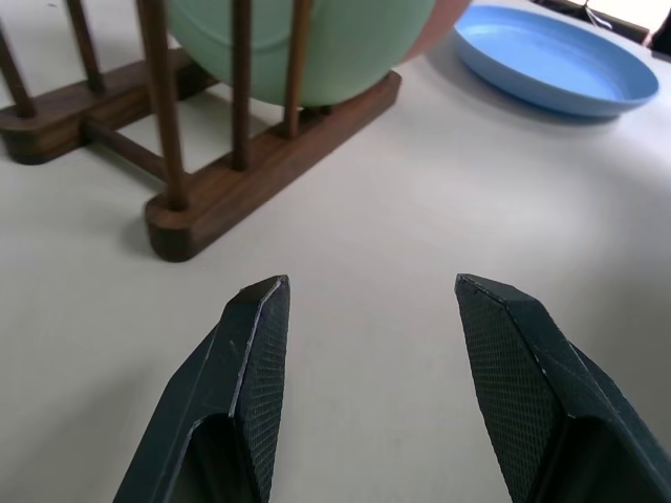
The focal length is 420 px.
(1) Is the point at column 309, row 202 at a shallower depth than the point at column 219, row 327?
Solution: no
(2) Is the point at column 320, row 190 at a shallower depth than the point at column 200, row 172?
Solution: no
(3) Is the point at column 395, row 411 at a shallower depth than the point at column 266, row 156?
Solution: yes
